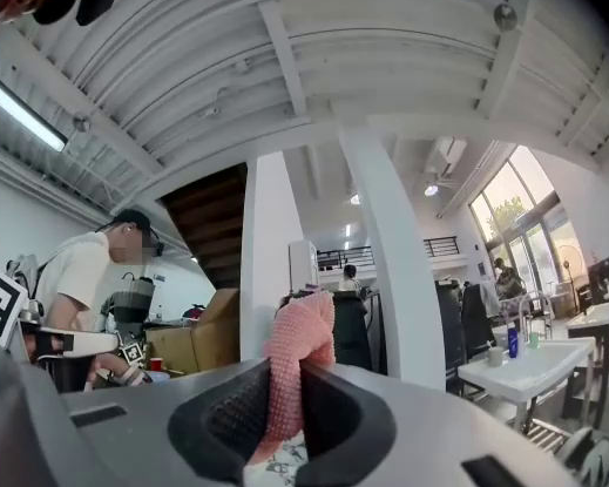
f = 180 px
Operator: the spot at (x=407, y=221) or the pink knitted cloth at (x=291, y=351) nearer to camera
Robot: Going with the pink knitted cloth at (x=291, y=351).
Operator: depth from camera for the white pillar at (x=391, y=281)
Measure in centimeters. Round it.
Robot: It's roughly 75 cm from the lens.
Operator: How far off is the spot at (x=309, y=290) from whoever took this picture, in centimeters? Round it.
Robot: The spot at (x=309, y=290) sits about 105 cm away.
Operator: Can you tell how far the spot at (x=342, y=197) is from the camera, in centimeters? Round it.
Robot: 628 cm.
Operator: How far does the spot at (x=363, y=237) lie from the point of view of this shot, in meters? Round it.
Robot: That's 6.83 m.
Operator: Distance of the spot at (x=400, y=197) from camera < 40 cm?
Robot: no
